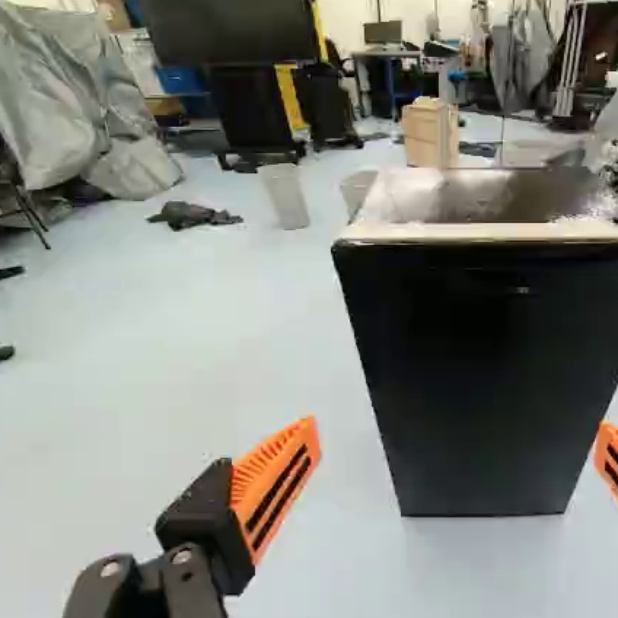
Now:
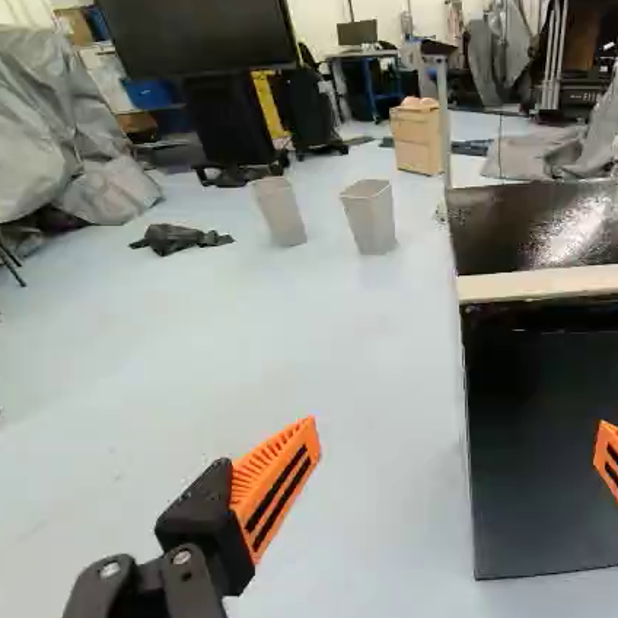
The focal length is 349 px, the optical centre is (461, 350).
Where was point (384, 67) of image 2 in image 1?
[406, 67]
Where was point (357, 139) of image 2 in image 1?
[374, 135]
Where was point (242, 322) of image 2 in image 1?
[239, 293]
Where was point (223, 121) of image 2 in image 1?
[245, 110]
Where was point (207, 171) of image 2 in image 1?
[228, 156]
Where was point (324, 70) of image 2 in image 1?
[348, 67]
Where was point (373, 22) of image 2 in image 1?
[399, 23]
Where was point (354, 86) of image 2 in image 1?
[377, 84]
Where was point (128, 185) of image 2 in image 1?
[152, 165]
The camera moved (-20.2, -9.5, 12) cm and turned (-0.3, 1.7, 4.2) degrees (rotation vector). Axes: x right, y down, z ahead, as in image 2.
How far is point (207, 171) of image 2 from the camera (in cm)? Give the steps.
Match in image 1: (228, 156)
Lens distortion: small
Corrected for the turn = (228, 156) rotated by (0.3, -1.7, -4.2) degrees = (198, 168)
Shift in x = 198 - 207 = -9 px, too small to triangulate
Depth by eye: about 425.0 cm
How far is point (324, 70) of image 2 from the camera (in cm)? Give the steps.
Match in image 1: (348, 67)
Lens distortion: small
Corrected for the turn = (348, 67) rotated by (0.3, -1.7, -4.2) degrees = (315, 70)
Shift in x = 315 - 324 = -9 px, too small to triangulate
Depth by eye: about 634.0 cm
